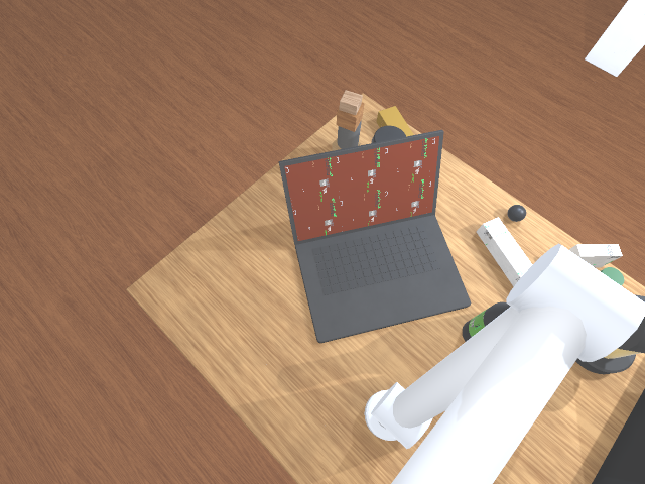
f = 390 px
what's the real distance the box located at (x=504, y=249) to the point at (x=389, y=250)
The point at (x=389, y=250) lies at a distance from the box located at (x=504, y=249) of about 24.6 centimetres.

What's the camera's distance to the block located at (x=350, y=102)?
Measured from the camera, the block located at (x=350, y=102) is 81.1 centimetres away.

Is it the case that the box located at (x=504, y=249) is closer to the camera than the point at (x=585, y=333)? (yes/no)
no

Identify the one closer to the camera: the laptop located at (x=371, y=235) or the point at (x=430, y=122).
Of the laptop located at (x=371, y=235) and the point at (x=430, y=122), nearest the camera position is the laptop located at (x=371, y=235).

